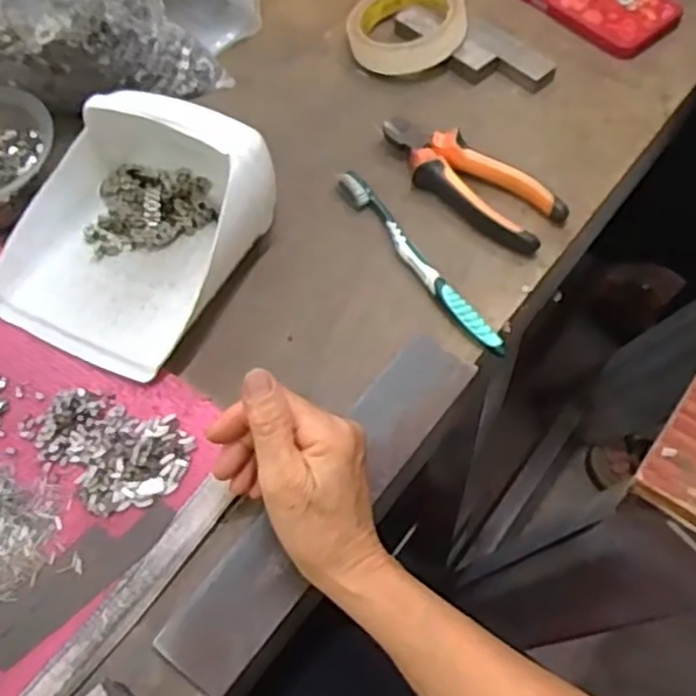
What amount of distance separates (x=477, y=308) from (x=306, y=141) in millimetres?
199

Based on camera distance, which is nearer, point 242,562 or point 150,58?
point 242,562

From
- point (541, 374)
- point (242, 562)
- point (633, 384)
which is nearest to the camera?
point (242, 562)

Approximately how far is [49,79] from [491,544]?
73.6cm

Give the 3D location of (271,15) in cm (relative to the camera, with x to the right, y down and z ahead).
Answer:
(-6.9, -29.8, 68.0)

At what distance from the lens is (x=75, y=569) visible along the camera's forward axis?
43.6cm

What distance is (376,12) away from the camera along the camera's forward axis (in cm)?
65.4

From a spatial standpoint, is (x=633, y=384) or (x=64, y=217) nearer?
(x=64, y=217)

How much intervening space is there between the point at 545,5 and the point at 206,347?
16.60 inches

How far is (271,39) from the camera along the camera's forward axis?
0.670 metres

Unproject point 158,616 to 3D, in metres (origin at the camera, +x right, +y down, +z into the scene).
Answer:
(-0.107, 0.151, 0.433)

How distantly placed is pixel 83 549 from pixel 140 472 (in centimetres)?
5.3

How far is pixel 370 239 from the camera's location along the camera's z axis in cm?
55.9

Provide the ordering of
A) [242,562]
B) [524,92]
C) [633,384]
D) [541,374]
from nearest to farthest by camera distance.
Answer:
[242,562]
[524,92]
[633,384]
[541,374]

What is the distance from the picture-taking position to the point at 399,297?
1.744ft

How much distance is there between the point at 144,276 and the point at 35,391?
0.107 meters

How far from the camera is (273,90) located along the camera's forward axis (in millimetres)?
632

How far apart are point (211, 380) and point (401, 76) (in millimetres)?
314

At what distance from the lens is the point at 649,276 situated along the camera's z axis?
4.263 ft

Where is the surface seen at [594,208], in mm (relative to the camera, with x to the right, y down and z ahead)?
(181, -102, 557)

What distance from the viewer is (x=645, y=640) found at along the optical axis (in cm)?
101.1

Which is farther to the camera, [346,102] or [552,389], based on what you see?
[552,389]

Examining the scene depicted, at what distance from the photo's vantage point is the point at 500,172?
55.6cm
